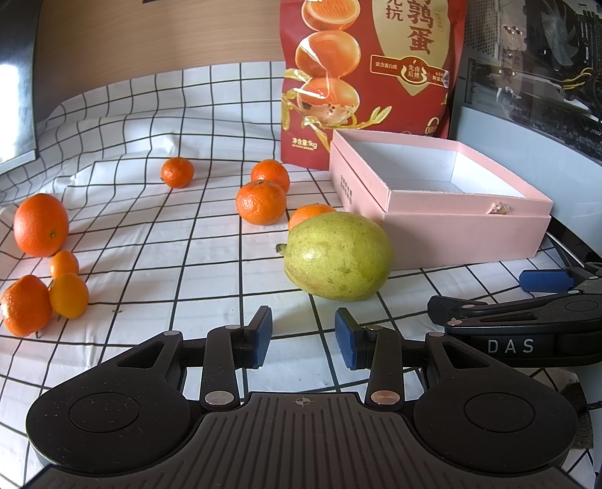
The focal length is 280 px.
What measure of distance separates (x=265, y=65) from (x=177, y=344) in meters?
0.436

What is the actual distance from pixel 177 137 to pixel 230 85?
12.3cm

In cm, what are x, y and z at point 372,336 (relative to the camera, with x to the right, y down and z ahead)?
(2.6, 3.3, 10.0)

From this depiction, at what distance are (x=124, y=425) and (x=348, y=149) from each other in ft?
0.897

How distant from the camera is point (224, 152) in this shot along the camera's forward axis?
38.5 centimetres

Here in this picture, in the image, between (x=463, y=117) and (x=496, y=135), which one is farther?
(x=463, y=117)

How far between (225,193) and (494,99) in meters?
0.453

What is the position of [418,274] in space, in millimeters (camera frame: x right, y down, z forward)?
(94, 21, 214)

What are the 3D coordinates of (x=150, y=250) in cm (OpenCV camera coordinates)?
(-13.8, 0.2, 23.2)

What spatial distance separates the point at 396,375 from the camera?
0.229ft

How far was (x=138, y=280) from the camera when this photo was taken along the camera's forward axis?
19.9 centimetres

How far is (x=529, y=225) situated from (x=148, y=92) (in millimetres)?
551

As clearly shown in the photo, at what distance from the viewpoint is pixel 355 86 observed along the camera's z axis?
32.0 cm

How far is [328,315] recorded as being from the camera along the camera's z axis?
18.0 cm

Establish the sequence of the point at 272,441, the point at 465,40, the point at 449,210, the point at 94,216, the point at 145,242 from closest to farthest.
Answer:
the point at 272,441 < the point at 449,210 < the point at 145,242 < the point at 94,216 < the point at 465,40

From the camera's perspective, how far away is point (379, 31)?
0.275 meters

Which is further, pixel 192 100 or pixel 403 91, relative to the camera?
pixel 192 100

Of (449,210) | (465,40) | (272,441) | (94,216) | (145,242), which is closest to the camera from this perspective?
(272,441)

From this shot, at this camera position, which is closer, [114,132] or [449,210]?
[449,210]

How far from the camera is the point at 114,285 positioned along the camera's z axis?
0.192 metres

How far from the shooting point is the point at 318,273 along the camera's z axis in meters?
0.159

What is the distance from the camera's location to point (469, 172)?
0.339m

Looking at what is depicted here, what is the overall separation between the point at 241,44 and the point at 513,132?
0.417 metres
